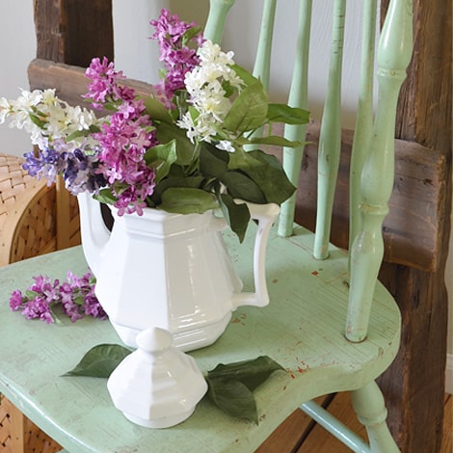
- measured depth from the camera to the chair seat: 4.8 ft
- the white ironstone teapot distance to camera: 5.0 ft
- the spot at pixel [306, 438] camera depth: 6.8 ft
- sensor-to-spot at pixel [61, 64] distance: 6.4 ft
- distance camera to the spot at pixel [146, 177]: 4.8 ft
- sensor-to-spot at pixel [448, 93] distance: 5.8 ft
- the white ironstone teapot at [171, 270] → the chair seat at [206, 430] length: 0.5 ft
